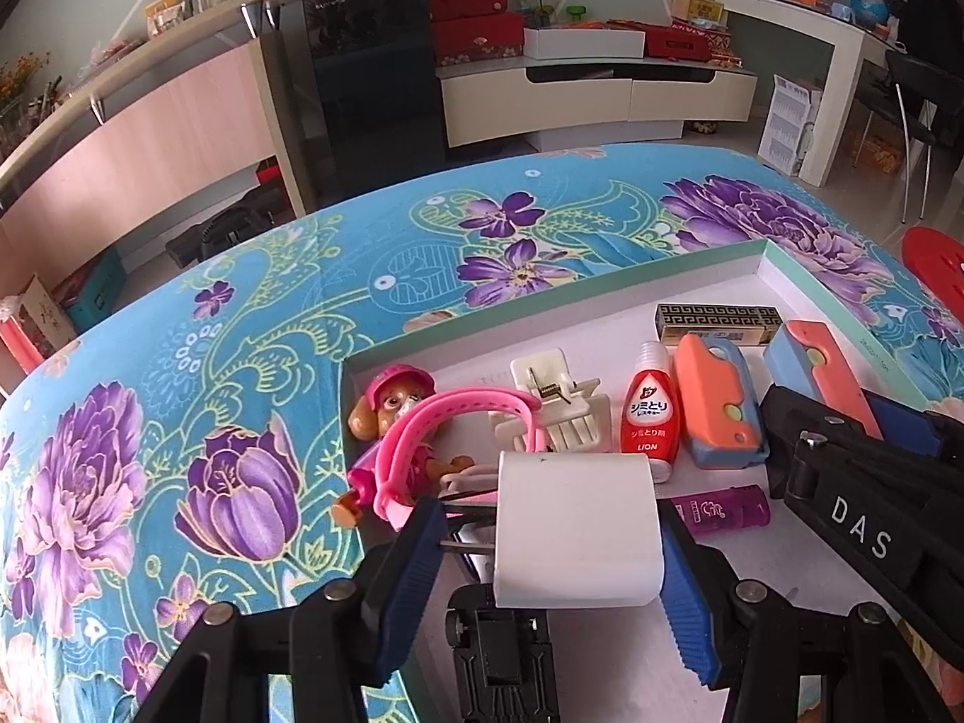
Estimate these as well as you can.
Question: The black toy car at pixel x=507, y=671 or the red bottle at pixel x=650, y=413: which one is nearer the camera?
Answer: the black toy car

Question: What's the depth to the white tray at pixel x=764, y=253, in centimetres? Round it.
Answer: approx. 28 cm

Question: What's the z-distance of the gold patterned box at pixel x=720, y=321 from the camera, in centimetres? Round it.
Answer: approx. 24 cm

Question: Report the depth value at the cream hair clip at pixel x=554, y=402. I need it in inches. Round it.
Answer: approx. 7 in

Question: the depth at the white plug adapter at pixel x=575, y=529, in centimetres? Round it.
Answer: approx. 10 cm

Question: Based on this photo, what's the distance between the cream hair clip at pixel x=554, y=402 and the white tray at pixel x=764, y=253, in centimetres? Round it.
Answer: approx. 22 cm

